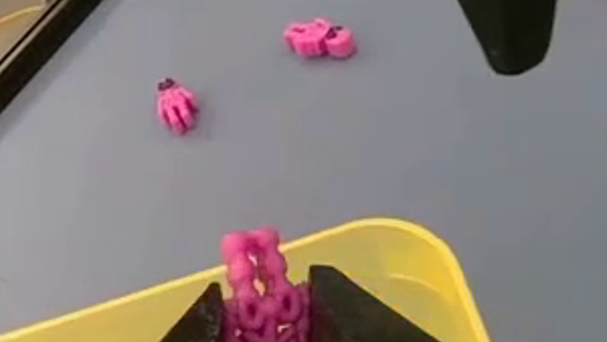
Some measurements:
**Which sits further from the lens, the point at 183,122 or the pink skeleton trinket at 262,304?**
point at 183,122

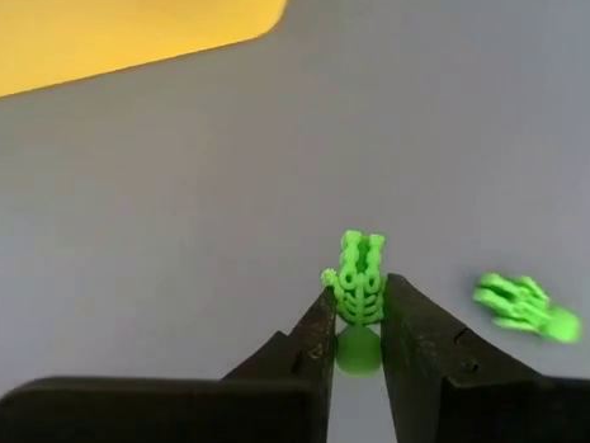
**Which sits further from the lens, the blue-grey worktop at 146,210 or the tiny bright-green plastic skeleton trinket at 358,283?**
blue-grey worktop

